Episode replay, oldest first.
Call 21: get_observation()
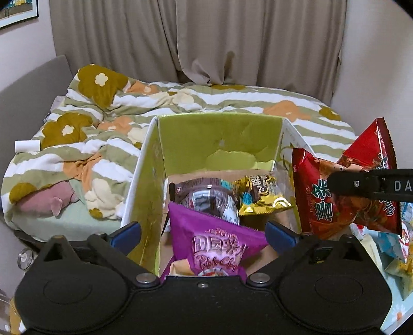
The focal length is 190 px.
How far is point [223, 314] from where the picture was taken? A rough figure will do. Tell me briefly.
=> 4 cm.
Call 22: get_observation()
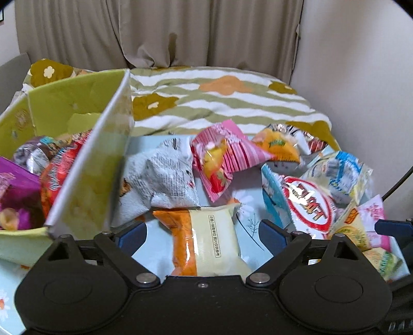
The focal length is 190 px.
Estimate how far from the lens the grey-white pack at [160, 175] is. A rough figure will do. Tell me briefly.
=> 20 cm, roughly.
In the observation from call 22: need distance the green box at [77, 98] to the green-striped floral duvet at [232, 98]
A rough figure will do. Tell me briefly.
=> 69 cm or so.
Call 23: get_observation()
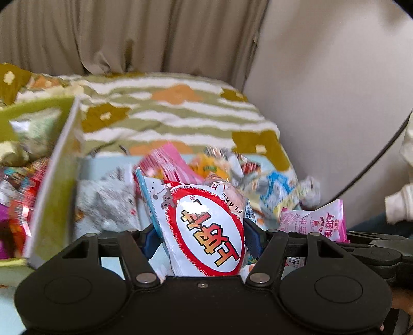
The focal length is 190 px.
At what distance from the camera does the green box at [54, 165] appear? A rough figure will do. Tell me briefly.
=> Somewhere near 17 cm.
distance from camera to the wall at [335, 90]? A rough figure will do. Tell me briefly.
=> I'd say 67 cm.
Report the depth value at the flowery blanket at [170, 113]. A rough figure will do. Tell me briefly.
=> 83 cm from the camera.
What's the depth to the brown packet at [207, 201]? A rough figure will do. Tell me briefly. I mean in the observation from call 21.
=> Close to 25 cm.
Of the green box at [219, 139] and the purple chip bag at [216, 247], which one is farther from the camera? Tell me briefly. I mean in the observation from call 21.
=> The green box is the more distant one.
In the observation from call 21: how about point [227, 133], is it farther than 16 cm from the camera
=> Yes.
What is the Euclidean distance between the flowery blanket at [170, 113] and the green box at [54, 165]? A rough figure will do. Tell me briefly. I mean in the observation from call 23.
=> Somewhere around 72 cm.
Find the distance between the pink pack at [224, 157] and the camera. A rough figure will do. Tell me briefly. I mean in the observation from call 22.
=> The depth is 24 cm.
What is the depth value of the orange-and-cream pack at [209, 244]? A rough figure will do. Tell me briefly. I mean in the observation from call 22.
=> The orange-and-cream pack at [209, 244] sits about 17 cm away.
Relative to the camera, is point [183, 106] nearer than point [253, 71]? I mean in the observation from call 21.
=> Yes.
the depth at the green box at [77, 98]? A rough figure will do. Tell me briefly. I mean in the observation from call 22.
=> Estimated at 29 cm.
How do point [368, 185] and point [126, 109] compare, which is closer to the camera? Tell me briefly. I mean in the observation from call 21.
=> I'd say point [368, 185].
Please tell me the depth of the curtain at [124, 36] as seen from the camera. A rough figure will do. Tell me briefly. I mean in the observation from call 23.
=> Looks like 89 cm.
